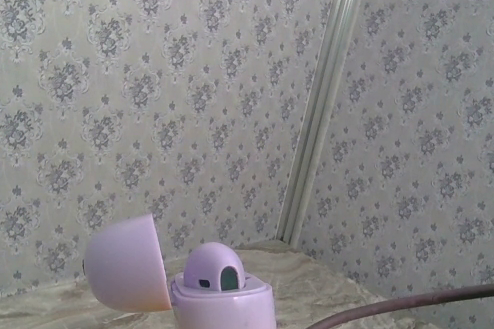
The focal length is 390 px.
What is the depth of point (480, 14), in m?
0.638
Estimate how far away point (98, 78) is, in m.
0.543
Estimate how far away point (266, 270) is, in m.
0.761
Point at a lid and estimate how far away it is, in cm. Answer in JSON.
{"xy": [123, 264], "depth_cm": 7.5}
